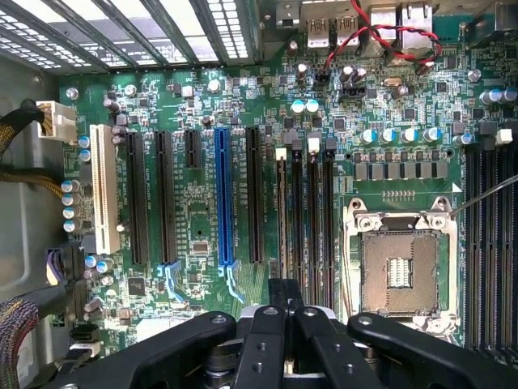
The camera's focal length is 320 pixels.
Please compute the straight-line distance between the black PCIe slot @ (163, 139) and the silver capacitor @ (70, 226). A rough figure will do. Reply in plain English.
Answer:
About 9 cm apart.
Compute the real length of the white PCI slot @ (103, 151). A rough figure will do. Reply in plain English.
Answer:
It's 8 cm long.
